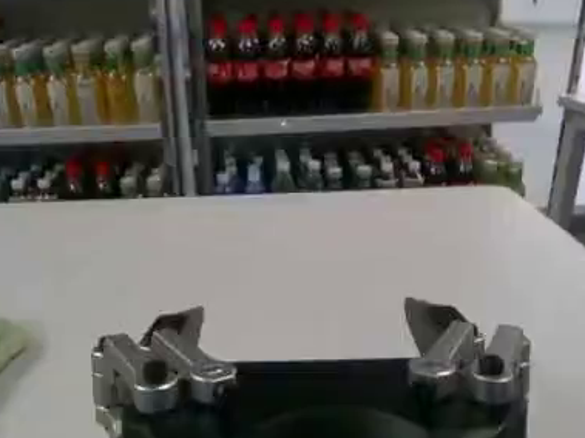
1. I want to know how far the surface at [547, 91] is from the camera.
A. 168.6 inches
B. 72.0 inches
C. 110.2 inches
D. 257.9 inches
B. 72.0 inches
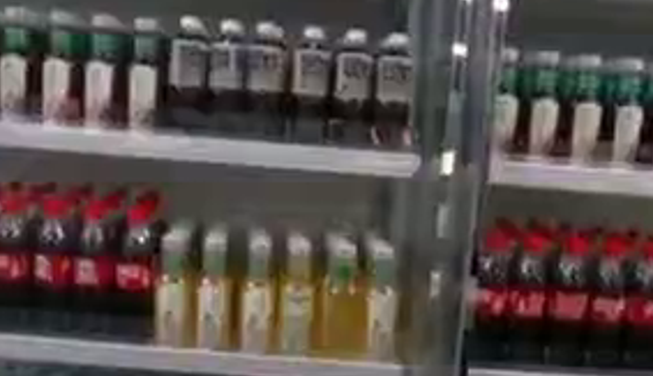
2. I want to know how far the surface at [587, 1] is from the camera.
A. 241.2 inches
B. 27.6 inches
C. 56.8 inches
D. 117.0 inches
C. 56.8 inches
